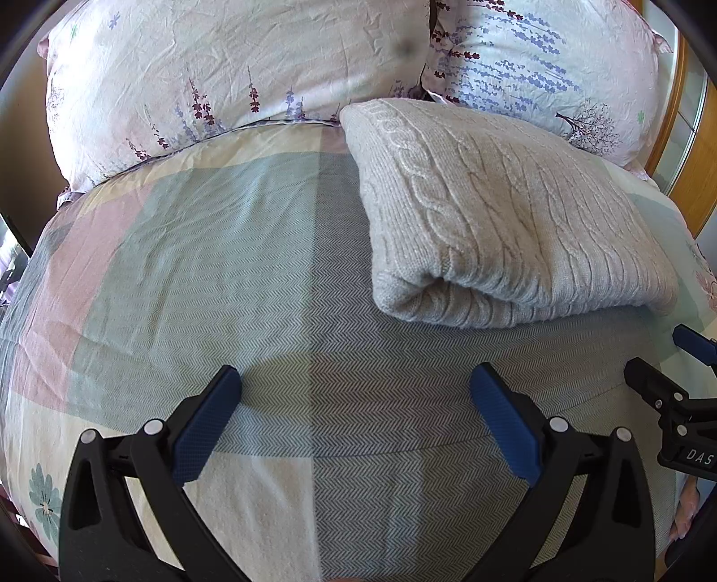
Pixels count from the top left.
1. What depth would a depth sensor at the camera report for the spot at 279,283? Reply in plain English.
The z-distance from the camera to the spot at 279,283 is 0.134 m.
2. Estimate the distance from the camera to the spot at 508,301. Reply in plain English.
Seen from the camera, the spot at 508,301 lies at a depth of 0.110 m.
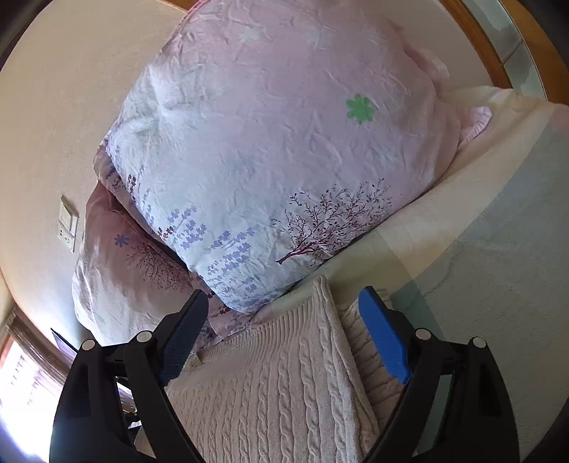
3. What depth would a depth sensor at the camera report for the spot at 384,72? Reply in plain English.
The z-distance from the camera to the spot at 384,72 is 0.133 m.
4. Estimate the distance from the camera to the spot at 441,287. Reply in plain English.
Seen from the camera, the spot at 441,287 lies at a depth of 0.133 m.
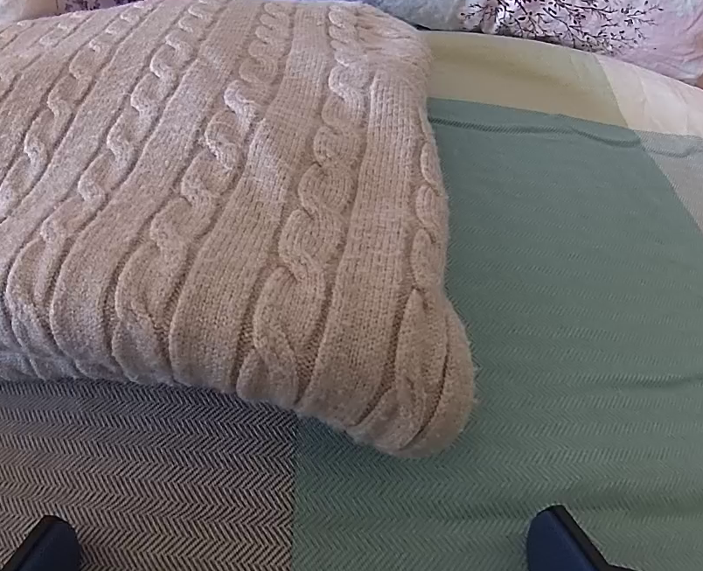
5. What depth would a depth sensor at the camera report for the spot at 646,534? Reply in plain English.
The z-distance from the camera to the spot at 646,534 is 0.109 m.
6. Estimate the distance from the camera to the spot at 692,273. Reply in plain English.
Seen from the camera, the spot at 692,273 lies at a depth of 0.181 m.
